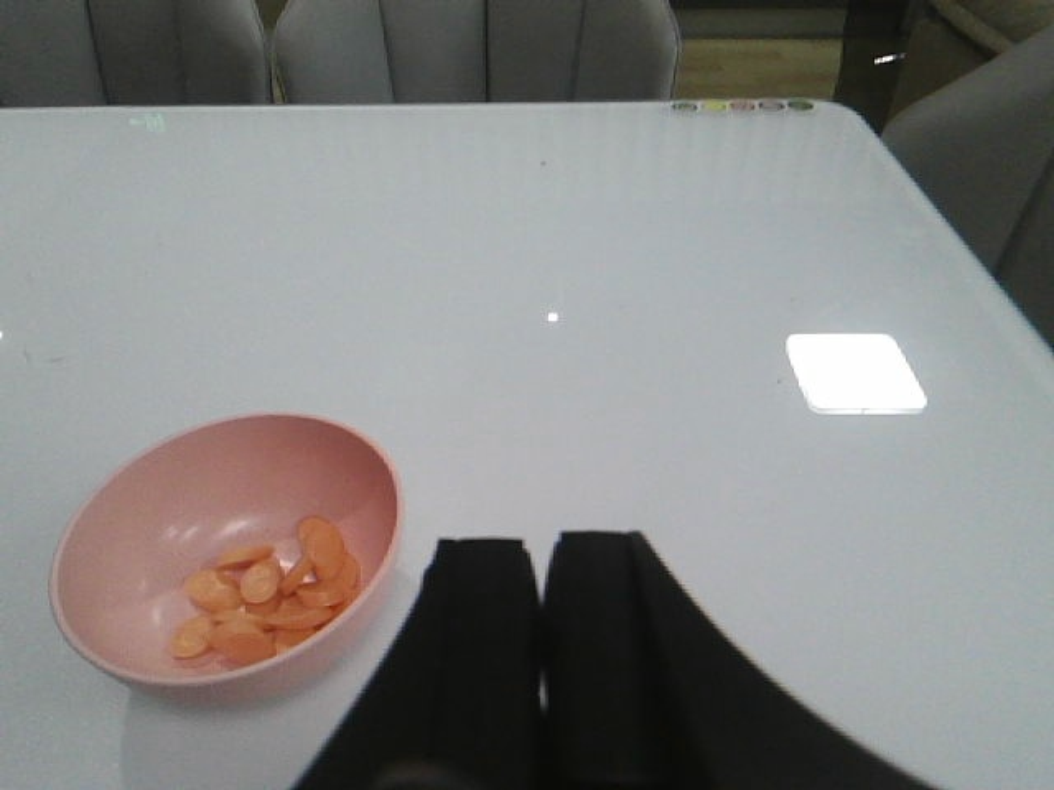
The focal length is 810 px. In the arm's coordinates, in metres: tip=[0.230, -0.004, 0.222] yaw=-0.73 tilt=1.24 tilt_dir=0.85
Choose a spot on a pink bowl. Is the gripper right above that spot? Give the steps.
Pink bowl: at (236, 481)
Spot straight below the gripper: (543, 598)
Offset right in the picture ≈ -0.141 m
Offset up in the picture ≈ 0.186 m
Picture right, in the arm's axes = (cos(yaw), sin(yaw)) = (cos(-0.73), sin(-0.73)) = (0.745, -0.667)
Picture up, in the arm's axes = (-sin(yaw), cos(yaw)) = (0.667, 0.745)
Move = offset right × picture right + offset up × picture up = -0.141 × (0.745, -0.667) + 0.186 × (0.667, 0.745) = (0.019, 0.233) m
New position = tip + move = (0.230, -0.004) + (0.019, 0.233) = (0.249, 0.229) m
Length of the move = √(0.019² + 0.233²) = 0.234 m
Lined up (within 0.02 m)? 0.234 ≥ 0.02, so no
